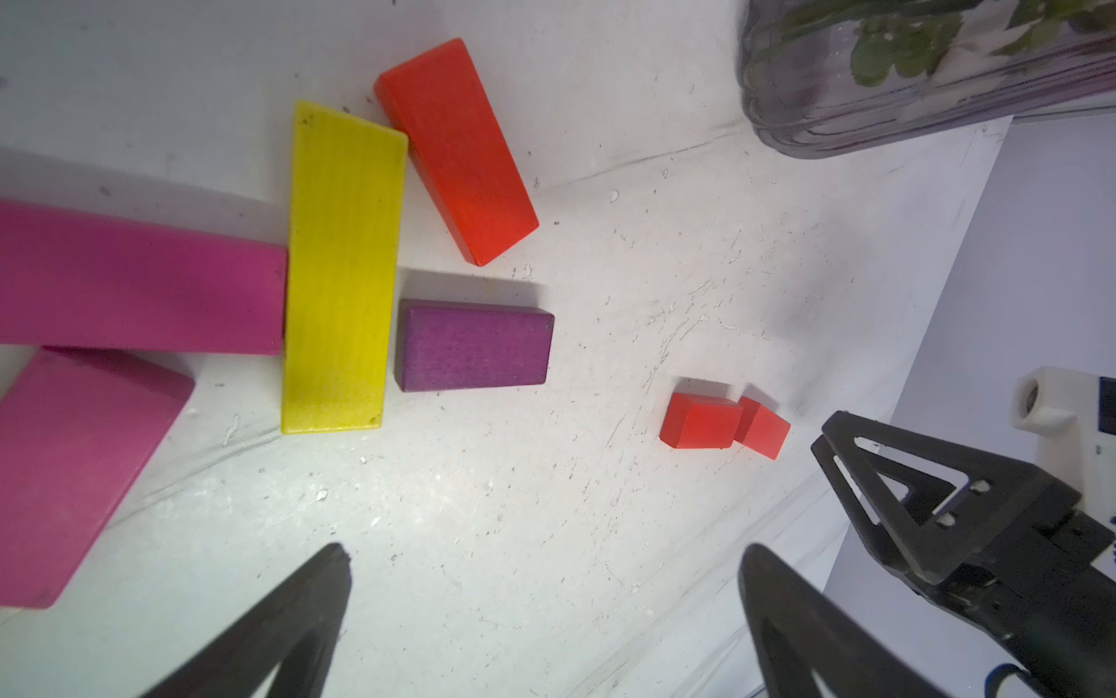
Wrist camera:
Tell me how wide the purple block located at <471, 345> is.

0.030 meters wide.

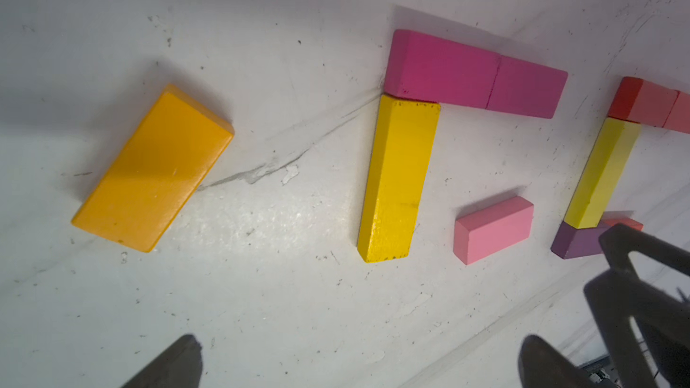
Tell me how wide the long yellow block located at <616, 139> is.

0.030 meters wide.

